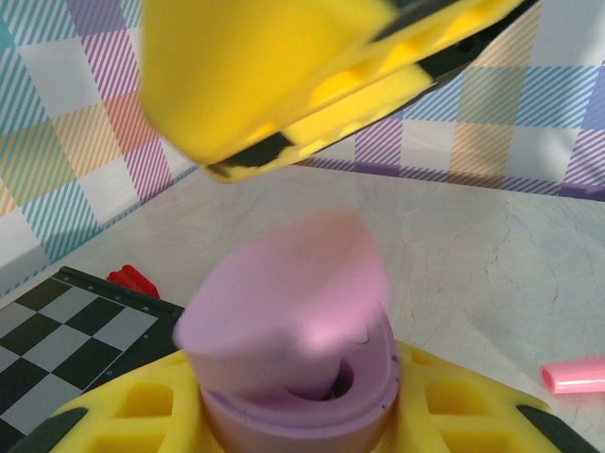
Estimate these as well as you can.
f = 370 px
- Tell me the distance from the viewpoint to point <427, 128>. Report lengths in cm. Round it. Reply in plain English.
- Point <427, 128> appears at a camera distance of 65 cm.
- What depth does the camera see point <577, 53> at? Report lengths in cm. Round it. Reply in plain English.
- Point <577, 53> sits 51 cm from the camera.
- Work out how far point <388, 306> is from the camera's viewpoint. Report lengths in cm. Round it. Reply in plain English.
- Along the camera's viewing axis, point <388, 306> is 38 cm out.
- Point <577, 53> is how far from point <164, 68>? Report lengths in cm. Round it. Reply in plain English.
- Measured point to point, point <164, 68> and point <577, 53> are 65 cm apart.
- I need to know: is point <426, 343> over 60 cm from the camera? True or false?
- False.
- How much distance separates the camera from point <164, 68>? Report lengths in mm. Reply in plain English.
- Looking through the camera, point <164, 68> is about 53 mm away.
